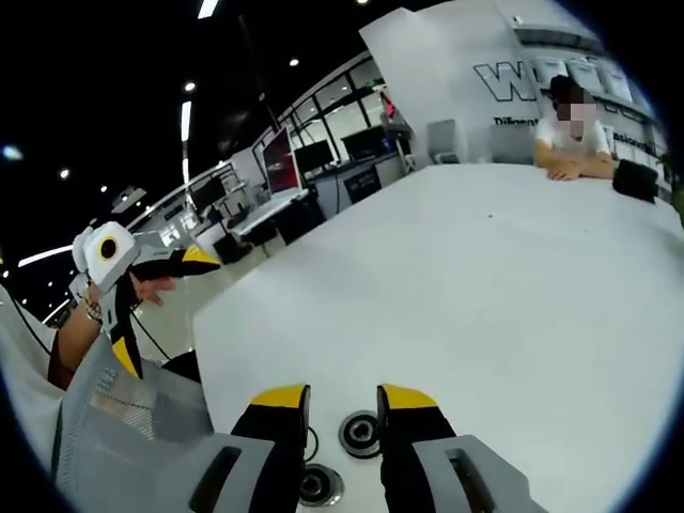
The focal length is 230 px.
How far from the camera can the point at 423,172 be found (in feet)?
2.97

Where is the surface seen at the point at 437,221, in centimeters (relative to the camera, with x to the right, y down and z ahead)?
(20.1, -11.2, 44.7)

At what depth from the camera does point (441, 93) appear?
154.0 cm

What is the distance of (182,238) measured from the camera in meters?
4.32

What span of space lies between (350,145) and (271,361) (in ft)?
11.15

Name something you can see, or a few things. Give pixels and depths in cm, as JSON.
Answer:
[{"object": "wheels", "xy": [362, 433], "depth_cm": 14.6}]

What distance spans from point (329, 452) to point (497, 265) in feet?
1.02

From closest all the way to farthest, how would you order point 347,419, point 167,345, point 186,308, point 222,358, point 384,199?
point 347,419, point 222,358, point 384,199, point 167,345, point 186,308

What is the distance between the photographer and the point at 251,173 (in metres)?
4.99

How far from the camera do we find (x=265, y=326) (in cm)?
35.0

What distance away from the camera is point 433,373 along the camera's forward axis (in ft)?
0.62

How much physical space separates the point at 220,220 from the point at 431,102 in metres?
3.53

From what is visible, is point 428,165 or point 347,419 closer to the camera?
point 347,419

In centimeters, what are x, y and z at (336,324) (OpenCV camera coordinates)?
(-1.1, 6.8, 29.9)

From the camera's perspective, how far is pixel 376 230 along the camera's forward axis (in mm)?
515

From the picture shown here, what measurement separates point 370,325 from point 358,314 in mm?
29

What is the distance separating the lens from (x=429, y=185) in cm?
70.3

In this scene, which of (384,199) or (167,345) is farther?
(167,345)
